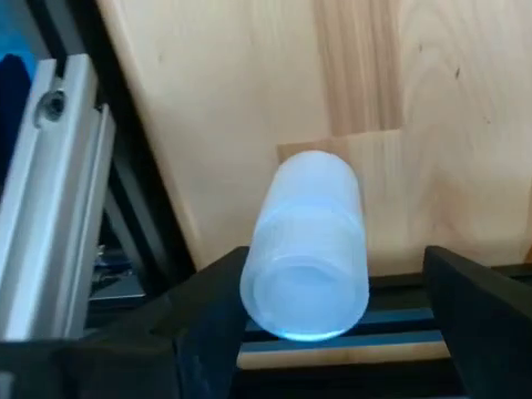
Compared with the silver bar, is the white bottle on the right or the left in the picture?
Right

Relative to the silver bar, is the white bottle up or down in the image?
Down

